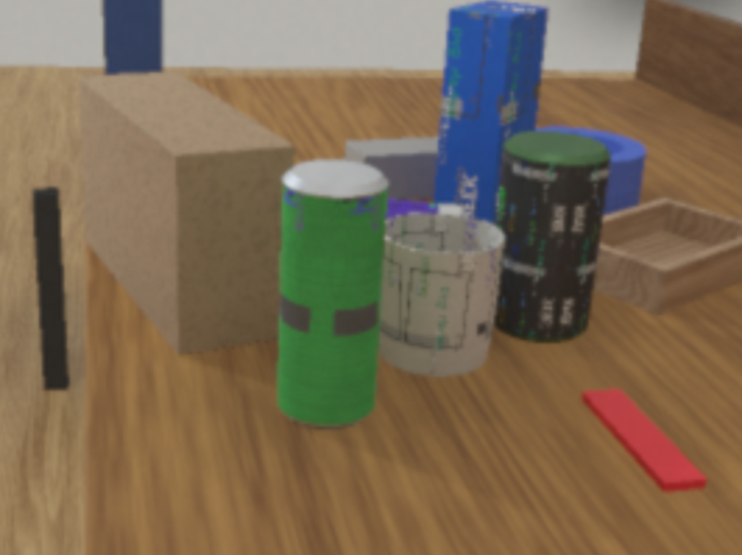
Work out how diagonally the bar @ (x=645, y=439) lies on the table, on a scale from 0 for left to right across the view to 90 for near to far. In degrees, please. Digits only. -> 76
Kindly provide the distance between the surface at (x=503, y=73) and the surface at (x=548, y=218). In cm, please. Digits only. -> 20
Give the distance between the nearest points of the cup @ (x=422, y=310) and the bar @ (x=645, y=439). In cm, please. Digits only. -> 6
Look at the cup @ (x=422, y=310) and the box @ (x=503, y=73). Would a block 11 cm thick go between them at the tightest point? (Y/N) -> Y
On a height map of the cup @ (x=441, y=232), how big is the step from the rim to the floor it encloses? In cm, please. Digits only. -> 8
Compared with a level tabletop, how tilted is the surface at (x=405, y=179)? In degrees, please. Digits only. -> 90
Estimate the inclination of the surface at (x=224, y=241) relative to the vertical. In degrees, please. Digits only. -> 0
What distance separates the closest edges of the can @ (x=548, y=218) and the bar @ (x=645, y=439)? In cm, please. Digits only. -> 7
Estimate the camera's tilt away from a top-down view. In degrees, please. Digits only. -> 68
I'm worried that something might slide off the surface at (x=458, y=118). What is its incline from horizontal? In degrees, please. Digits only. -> 90
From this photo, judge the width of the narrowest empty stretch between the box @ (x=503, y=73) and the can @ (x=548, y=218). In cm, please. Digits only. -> 13
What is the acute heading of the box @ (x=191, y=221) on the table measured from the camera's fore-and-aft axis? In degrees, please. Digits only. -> 29
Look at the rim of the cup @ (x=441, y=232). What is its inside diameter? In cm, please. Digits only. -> 7
